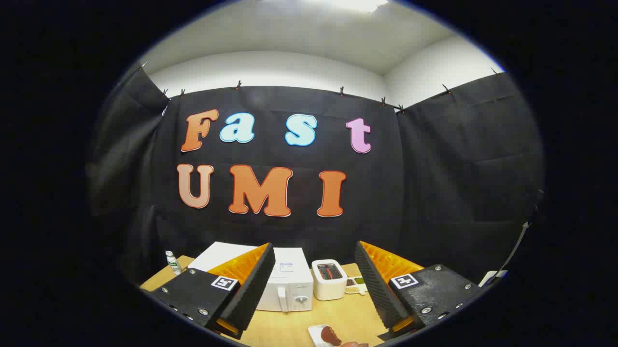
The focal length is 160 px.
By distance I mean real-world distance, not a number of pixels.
| d(pixel [308, 228], pixel [298, 198]) | 212 mm |
| pixel [356, 276] distance from viewpoint | 667 mm |
| sensor-to-pixel [344, 97] distance | 995 mm |
| pixel [324, 241] to pixel [230, 164] straight line | 762 mm |
